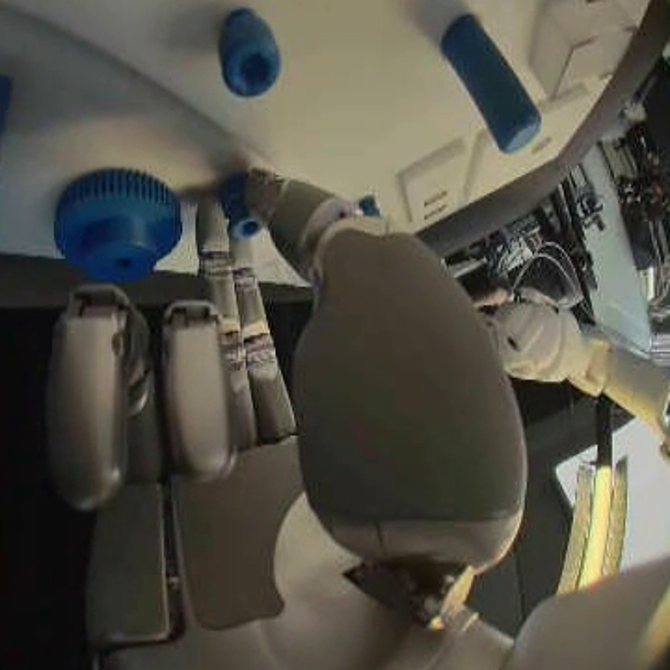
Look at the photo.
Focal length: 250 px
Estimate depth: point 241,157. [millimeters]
It's roughly 93 millimeters from the lens.
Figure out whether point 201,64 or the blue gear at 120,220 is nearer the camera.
Point 201,64.
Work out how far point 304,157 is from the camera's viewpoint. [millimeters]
The camera is 98 millimeters from point 304,157.
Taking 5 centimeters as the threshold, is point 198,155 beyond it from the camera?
yes
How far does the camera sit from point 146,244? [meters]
Estimated at 0.085 meters.
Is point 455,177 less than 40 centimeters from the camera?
yes
